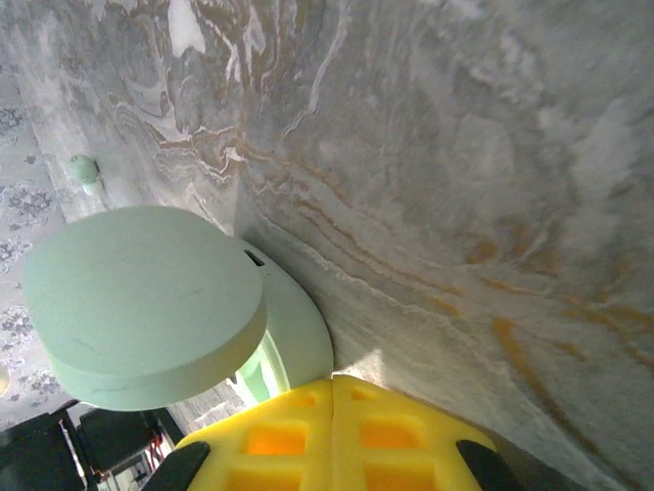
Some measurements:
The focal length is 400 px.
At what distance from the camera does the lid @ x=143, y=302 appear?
I'd say 7.2 centimeters.
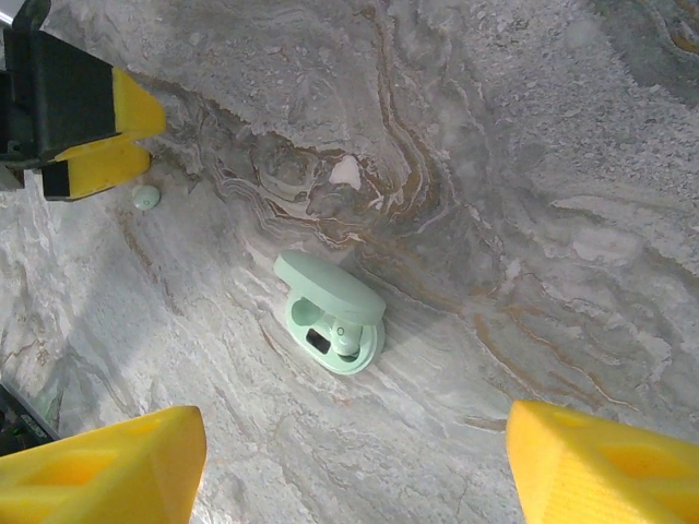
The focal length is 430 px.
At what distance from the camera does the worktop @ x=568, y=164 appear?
I'd say 18.3 centimeters.
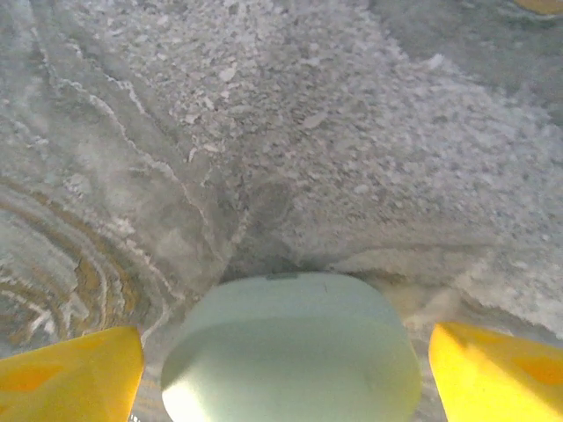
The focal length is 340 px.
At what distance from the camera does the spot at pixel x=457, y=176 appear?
I'd say 8.5 centimeters.
